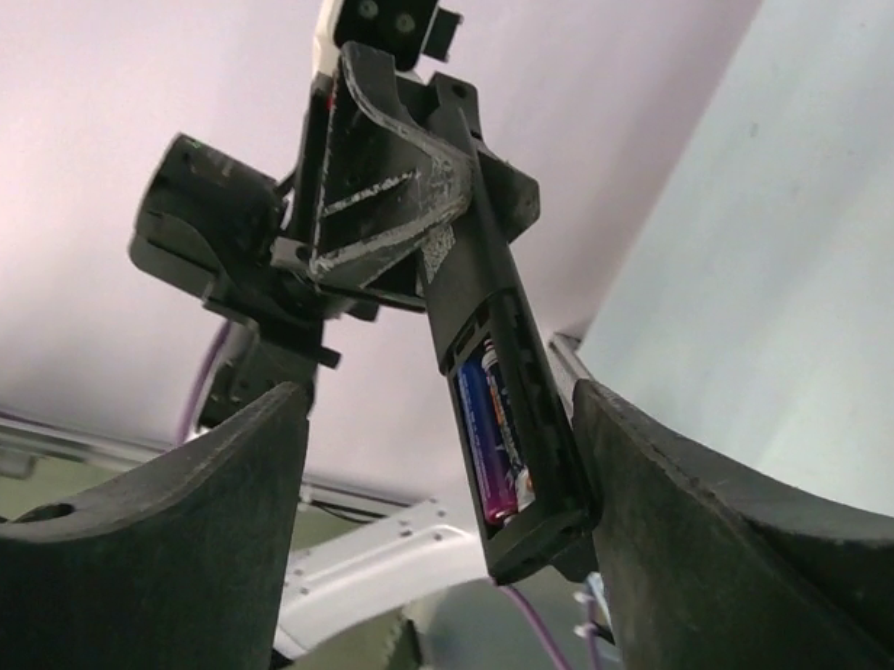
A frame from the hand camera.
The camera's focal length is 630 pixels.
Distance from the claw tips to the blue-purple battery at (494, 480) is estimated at 2.3 centimeters.
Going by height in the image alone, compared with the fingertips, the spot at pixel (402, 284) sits higher.
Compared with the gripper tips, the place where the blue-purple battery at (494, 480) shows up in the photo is lower.
